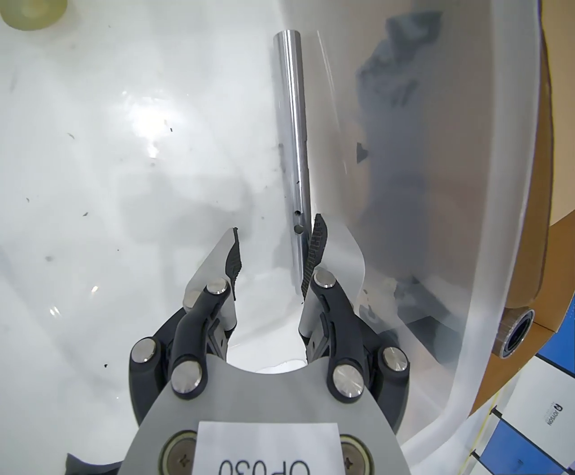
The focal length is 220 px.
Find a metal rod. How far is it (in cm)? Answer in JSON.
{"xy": [290, 101], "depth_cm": 12.1}
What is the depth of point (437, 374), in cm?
9.5
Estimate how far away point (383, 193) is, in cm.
9.6
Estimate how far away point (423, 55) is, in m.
0.06
